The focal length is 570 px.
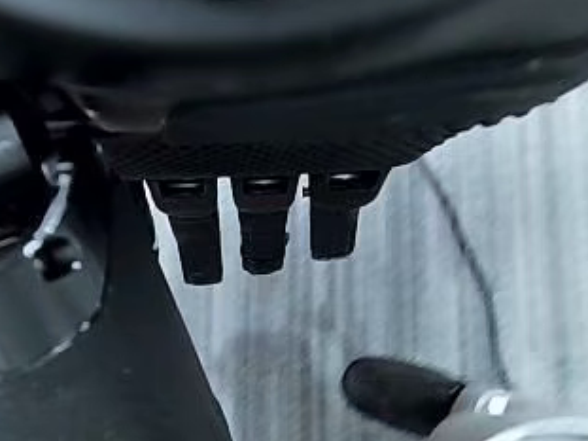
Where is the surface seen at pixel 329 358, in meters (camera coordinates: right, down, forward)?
(0.036, 0.143, 0.593)

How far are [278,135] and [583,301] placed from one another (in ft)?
1.942

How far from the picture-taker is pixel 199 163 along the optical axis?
7.5 centimetres

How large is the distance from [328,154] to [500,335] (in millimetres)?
556

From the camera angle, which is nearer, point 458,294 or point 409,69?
point 409,69

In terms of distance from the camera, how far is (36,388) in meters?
0.059

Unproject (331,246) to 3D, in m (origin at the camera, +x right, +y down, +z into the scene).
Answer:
(0.009, 0.007, 0.150)

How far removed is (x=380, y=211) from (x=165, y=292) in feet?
1.868

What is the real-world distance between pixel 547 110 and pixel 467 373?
10.95 inches

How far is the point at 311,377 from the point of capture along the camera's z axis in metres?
0.589

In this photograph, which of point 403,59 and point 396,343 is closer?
point 403,59

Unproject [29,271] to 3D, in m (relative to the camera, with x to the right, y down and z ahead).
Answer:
(-0.028, 0.005, 0.057)

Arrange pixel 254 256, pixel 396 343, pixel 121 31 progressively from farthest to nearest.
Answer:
pixel 396 343
pixel 254 256
pixel 121 31

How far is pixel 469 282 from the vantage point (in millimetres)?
603

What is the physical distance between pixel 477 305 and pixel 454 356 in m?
0.055

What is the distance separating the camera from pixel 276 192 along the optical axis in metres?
0.111

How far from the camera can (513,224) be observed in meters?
0.617

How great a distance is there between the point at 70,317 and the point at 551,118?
2.160 feet

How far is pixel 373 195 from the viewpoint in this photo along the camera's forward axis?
116 millimetres

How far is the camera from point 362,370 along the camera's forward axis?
57.7 centimetres

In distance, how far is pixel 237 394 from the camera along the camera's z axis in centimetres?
59.1

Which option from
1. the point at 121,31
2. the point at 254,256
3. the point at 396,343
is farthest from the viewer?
the point at 396,343

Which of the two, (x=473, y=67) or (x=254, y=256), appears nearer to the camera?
(x=473, y=67)
